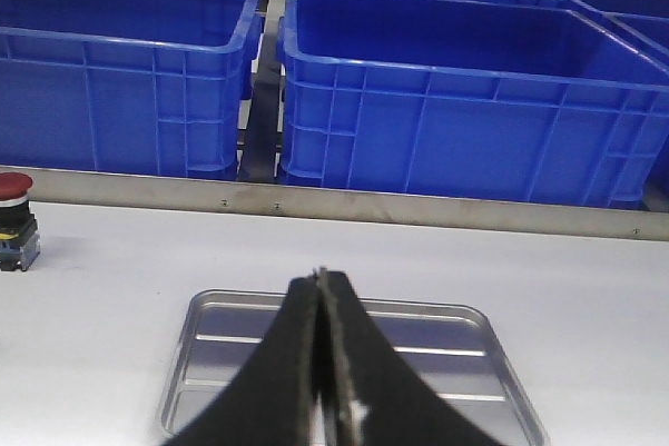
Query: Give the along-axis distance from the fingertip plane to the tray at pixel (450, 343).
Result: 25.6 centimetres
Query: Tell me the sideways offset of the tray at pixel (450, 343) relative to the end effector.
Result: Right by 10.4 centimetres
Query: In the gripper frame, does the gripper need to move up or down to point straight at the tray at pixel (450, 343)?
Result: Down
